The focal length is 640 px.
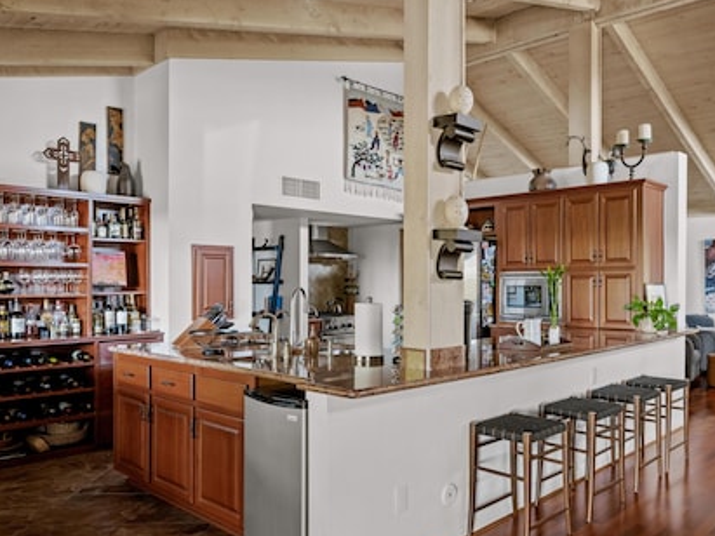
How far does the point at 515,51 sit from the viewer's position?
746cm

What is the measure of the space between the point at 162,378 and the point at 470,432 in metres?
1.78

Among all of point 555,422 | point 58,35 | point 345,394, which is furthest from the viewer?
point 58,35

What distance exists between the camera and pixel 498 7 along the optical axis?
7.08m

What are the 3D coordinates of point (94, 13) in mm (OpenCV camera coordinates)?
(-1809, -1760, 4554)

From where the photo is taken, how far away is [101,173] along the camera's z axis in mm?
5846

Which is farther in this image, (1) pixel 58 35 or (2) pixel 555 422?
(1) pixel 58 35

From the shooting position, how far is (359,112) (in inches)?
293

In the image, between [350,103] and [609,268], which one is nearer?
[609,268]

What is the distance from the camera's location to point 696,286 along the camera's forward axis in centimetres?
1059

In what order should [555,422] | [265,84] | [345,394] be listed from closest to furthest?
[345,394] < [555,422] < [265,84]

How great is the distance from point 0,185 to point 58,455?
6.90ft

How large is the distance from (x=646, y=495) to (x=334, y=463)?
2334 mm

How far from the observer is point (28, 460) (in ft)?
16.0

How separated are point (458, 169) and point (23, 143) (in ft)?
13.0

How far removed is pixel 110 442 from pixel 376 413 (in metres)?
3.37

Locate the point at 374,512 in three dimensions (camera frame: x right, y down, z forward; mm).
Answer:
(79, 1082, 2801)

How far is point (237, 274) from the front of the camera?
20.5 ft

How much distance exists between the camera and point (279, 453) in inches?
110

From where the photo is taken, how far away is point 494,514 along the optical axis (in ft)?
11.4

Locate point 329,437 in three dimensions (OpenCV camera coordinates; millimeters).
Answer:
(-112, 699, 2622)

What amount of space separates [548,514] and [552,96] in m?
6.29
